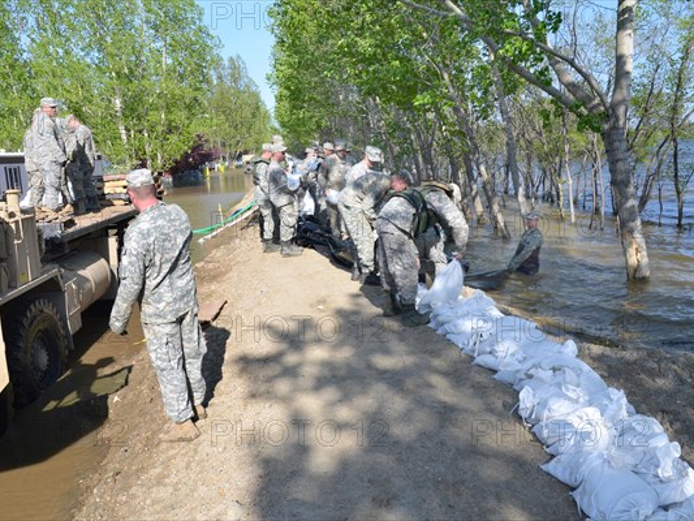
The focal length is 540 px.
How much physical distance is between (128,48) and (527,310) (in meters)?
26.6

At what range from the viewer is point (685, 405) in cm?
429

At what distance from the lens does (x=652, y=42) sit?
14.7m

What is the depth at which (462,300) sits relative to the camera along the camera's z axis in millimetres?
5903

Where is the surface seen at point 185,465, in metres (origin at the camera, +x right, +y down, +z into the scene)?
(-1.10, 1.40, 3.70)

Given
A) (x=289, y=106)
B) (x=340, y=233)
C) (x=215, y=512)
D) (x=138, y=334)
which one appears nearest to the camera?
(x=215, y=512)

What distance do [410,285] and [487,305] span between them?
82 centimetres

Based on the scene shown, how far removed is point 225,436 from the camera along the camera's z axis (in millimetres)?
3957

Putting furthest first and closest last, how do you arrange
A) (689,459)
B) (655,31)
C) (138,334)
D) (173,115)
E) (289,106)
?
(289,106)
(173,115)
(655,31)
(138,334)
(689,459)

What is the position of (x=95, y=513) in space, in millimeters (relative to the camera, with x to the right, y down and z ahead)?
(-1620, 1632, 3483)

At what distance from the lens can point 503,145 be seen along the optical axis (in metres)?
25.1

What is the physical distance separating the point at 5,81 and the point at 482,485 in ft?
107

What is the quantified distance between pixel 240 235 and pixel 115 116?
1846cm

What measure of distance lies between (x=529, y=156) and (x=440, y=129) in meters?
8.15

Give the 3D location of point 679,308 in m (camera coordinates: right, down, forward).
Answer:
(5.04, 0.72, 8.35)

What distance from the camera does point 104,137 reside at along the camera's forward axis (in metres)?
28.4

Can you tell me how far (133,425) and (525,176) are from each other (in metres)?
24.2

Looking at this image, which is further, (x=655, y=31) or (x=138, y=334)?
(x=655, y=31)

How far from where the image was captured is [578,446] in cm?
331

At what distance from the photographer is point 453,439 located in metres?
3.68

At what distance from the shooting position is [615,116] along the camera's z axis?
859 cm

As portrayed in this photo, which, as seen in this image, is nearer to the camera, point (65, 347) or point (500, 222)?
point (65, 347)

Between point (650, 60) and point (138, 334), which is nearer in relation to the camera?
point (138, 334)
